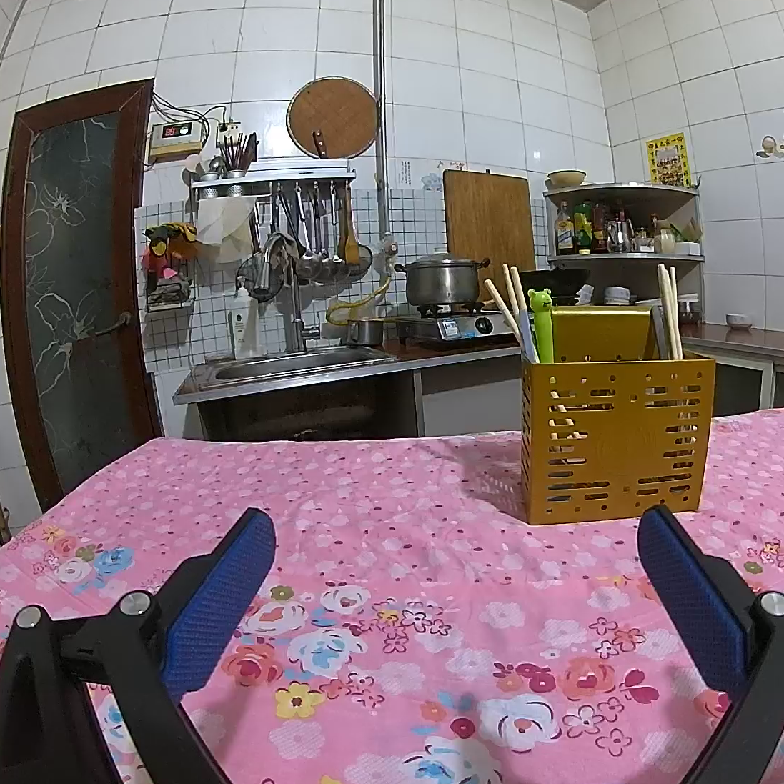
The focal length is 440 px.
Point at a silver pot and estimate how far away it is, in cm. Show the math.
Position in the image: (436, 279)
Edges: (441, 253), (445, 304)
Size in the image = sqrt((445 - 441)**2 + (304 - 253)**2) = 51 px
Physical size ~ 16.8 cm
Depth = focal length * physical size / size in the image = 440 * 16.8 / 51 = 144.9 cm
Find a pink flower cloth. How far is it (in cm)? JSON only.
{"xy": [444, 679], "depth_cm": 18.7}
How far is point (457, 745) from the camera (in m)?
0.146
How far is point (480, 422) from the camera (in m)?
1.330
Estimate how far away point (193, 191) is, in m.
1.235
